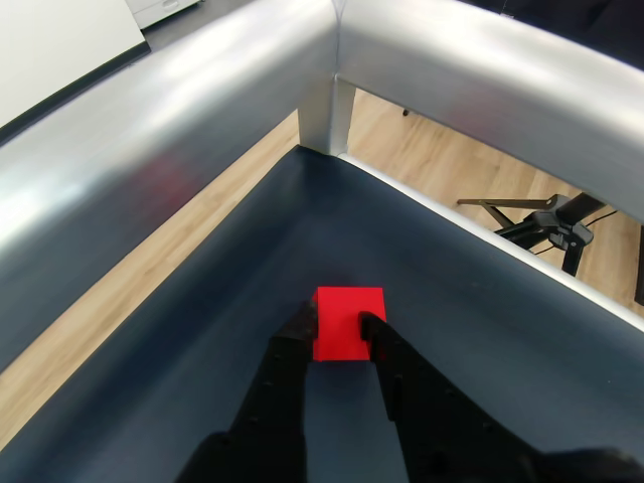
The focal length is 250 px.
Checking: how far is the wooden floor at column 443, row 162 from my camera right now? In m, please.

1.099

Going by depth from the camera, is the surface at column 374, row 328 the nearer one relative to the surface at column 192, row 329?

Yes.

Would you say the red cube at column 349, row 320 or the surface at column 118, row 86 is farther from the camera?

red cube at column 349, row 320

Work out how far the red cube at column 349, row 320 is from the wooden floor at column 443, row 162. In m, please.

1.195

